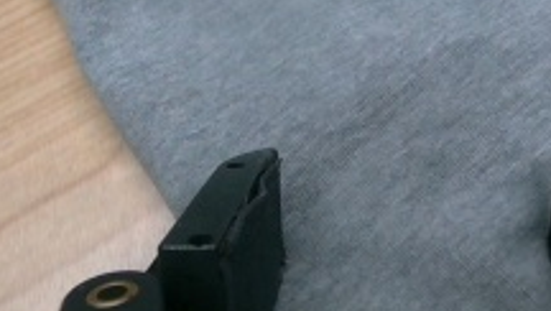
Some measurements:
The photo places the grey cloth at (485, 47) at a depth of 0.11 meters.
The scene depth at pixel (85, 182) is 0.12 meters.
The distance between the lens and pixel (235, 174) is 0.09 meters.
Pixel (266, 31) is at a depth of 0.12 meters.
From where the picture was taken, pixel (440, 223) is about 0.09 meters away.
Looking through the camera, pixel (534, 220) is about 0.09 meters away.
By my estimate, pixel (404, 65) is 0.11 meters from the camera.
